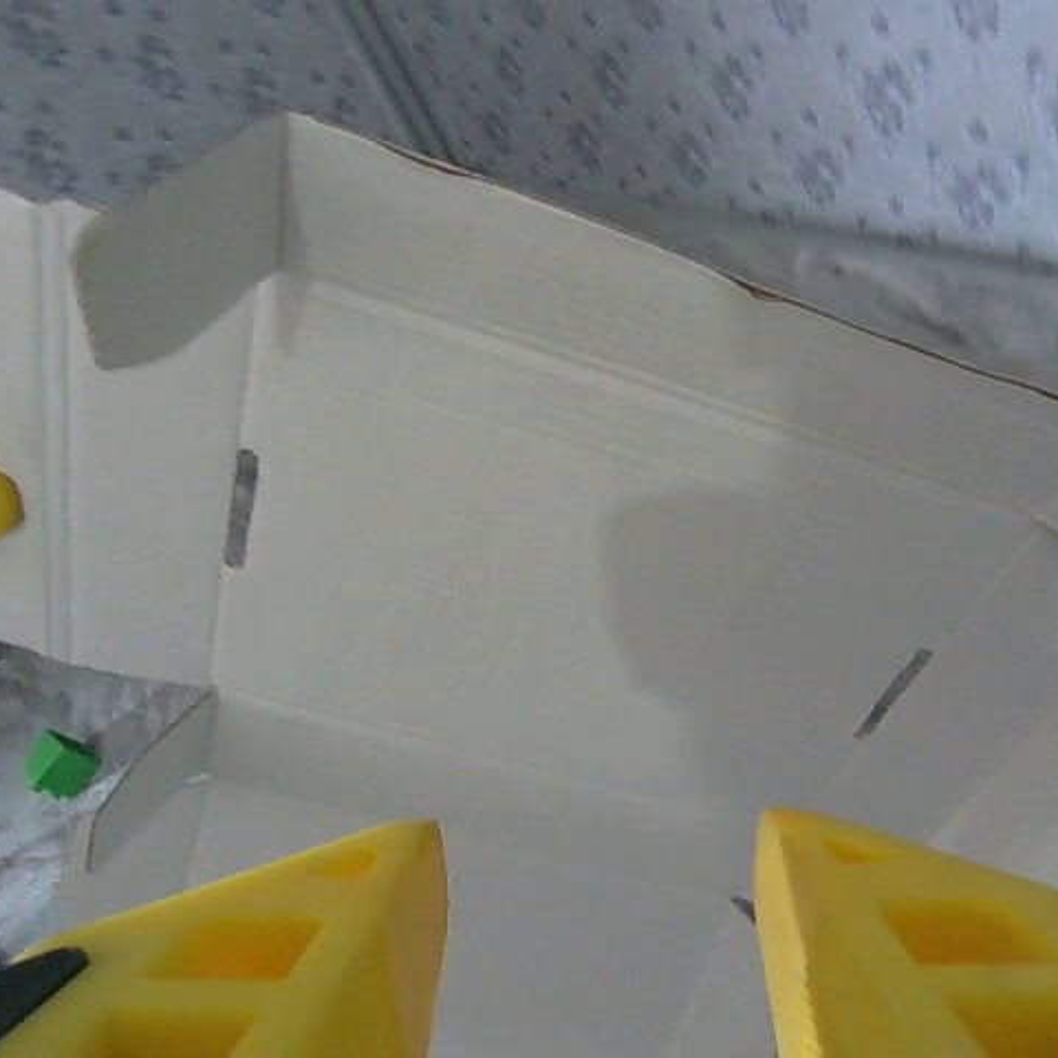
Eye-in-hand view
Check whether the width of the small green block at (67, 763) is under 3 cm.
nope
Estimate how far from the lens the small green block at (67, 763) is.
57.6 cm
